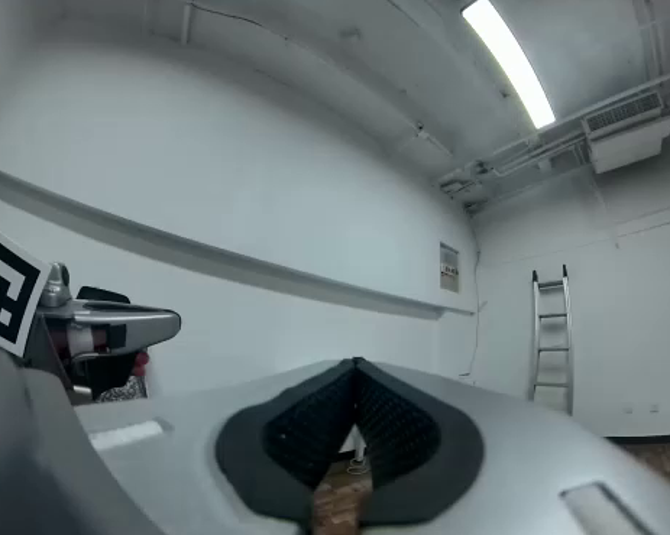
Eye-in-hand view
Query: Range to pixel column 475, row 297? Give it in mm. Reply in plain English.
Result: Pixel column 475, row 297 lies at roughly 2266 mm from the camera.
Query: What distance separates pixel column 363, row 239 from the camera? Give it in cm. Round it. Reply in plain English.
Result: In this image, the depth of pixel column 363, row 239 is roughly 154 cm.
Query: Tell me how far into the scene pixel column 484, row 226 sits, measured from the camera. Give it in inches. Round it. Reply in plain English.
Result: The estimated depth of pixel column 484, row 226 from the camera is 94 in.
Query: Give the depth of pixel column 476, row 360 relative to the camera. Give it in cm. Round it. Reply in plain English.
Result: In camera coordinates, pixel column 476, row 360 has a depth of 208 cm.
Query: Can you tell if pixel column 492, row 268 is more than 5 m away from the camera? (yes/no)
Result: no
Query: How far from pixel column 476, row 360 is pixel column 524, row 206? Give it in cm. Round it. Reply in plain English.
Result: Going straight from pixel column 524, row 206 to pixel column 476, row 360 covers 189 cm.
